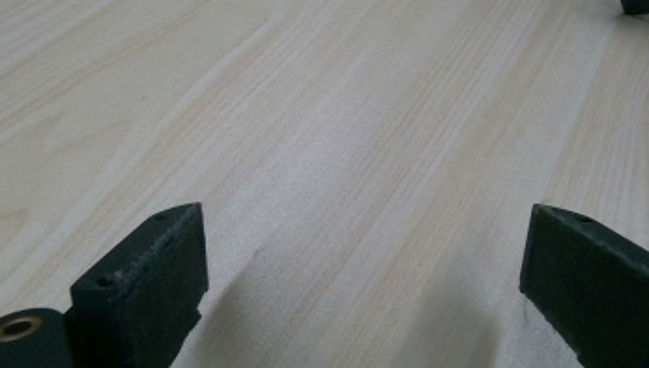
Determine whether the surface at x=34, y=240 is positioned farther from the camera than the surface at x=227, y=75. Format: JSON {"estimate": false}
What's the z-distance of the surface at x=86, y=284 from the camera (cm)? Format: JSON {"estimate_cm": 6.1}
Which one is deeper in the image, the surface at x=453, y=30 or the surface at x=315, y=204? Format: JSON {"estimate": "surface at x=453, y=30"}
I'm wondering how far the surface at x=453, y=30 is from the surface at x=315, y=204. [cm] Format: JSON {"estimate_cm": 10.1}
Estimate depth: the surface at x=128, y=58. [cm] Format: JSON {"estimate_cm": 15.5}
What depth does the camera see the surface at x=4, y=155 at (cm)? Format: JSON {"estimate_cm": 13.1}
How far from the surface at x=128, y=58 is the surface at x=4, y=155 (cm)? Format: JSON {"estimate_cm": 5.4}
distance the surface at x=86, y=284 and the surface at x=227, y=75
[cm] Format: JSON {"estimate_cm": 10.7}
